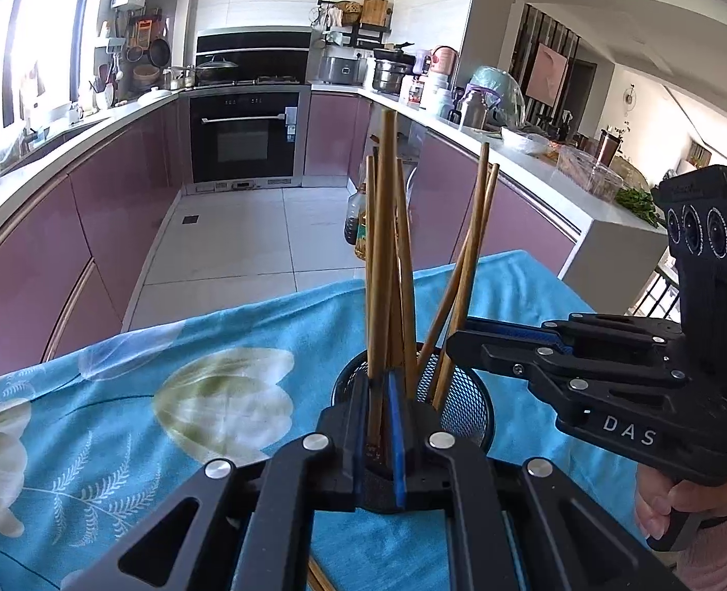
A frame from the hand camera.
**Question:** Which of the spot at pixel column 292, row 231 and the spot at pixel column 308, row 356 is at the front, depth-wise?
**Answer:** The spot at pixel column 308, row 356

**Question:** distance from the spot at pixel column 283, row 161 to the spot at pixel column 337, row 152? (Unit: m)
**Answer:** Approx. 0.41 metres

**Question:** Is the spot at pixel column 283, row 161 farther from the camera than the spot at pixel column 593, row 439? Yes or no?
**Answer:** Yes

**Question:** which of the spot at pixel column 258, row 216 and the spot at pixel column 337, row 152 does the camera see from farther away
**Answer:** The spot at pixel column 337, row 152

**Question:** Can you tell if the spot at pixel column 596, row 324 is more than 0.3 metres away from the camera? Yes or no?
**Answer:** No

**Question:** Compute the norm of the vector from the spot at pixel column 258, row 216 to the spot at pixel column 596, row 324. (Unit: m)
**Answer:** Approx. 2.02 metres

